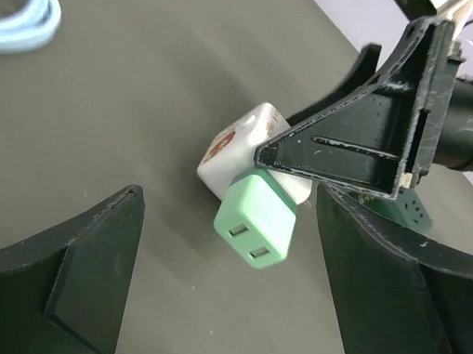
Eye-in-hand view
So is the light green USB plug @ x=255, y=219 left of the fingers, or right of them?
right
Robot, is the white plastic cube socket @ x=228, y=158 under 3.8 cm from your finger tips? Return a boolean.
false
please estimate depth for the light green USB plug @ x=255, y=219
19.1 cm
